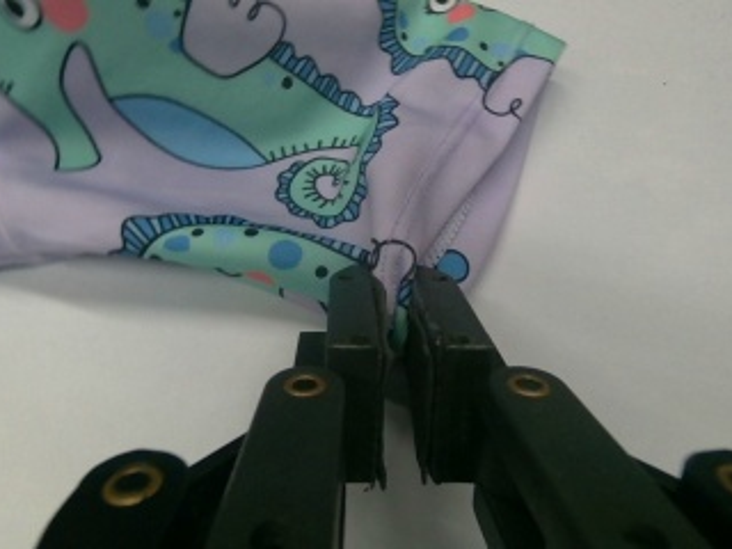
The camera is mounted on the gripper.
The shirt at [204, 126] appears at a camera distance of 5 inches.
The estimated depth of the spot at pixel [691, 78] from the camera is 6 inches.
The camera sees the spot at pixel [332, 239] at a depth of 4 inches.
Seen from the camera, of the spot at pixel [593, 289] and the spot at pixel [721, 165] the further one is the spot at pixel [721, 165].
